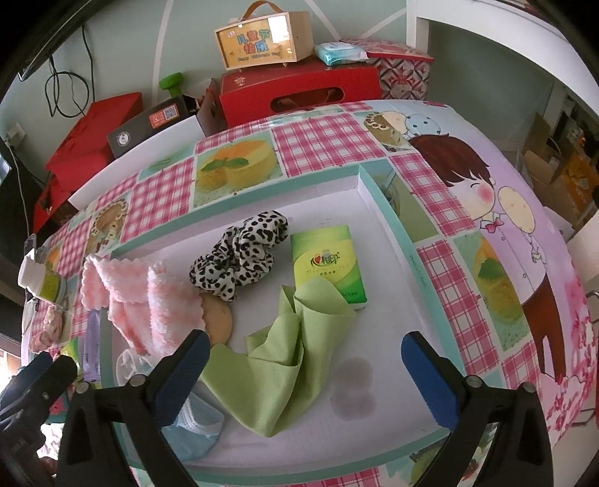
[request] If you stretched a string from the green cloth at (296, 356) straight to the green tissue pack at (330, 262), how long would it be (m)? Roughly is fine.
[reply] 0.07 meters
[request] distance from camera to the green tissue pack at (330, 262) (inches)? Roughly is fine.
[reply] 6 inches
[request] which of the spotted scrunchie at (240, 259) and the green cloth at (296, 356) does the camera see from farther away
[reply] the spotted scrunchie
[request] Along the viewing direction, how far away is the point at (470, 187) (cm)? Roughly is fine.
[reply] 20 centimeters
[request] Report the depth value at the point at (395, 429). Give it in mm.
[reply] 123 millimeters
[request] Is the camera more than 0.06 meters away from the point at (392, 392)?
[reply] yes
